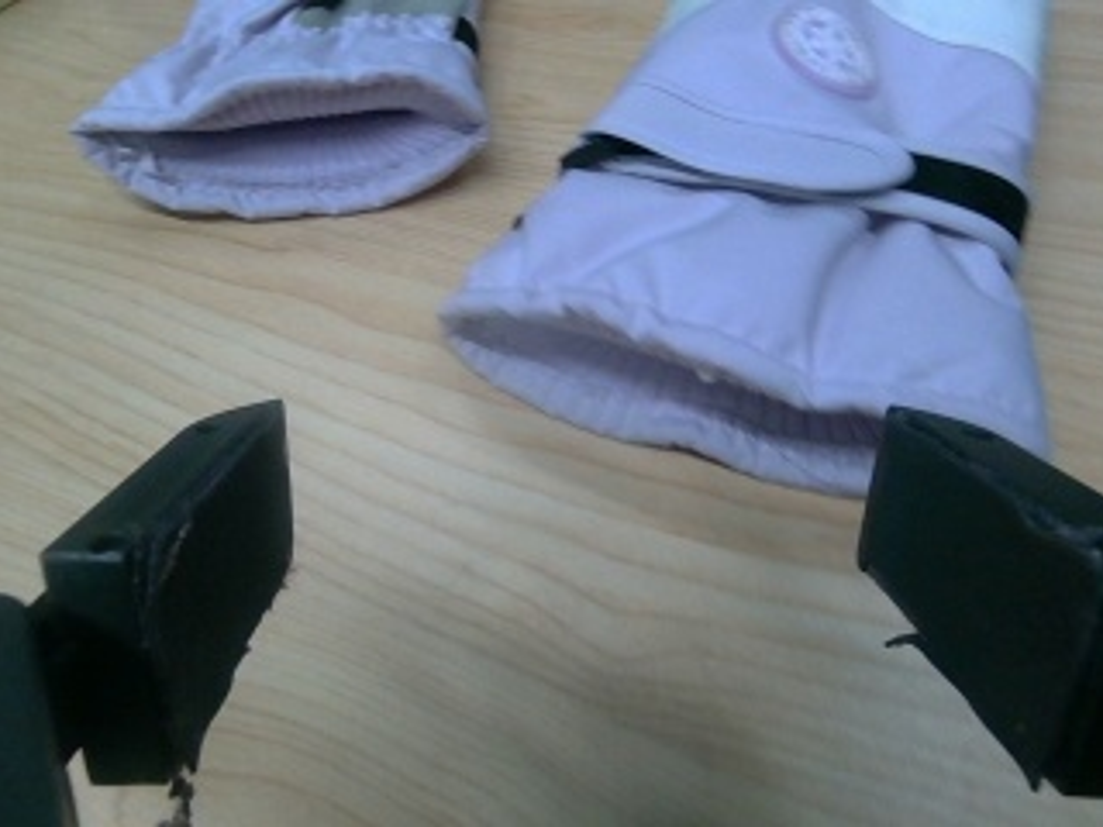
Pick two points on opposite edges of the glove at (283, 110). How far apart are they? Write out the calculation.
Actual size ≈ 11.6 cm
Edges: (87, 110), (484, 110)
Apparent size = 484 - 87 = 397 px
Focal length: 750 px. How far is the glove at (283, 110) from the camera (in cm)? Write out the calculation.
Distance from the camera = focal length * actual size / apparent size = 750 * 11.6 / 397 = 21.9 cm
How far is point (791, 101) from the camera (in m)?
0.171
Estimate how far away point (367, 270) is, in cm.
20.8
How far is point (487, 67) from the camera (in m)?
0.272
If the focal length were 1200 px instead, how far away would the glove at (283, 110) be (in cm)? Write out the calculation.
Distance from the camera = focal length * actual size / apparent size = 1200 * 11.6 / 397 = 35.1 cm
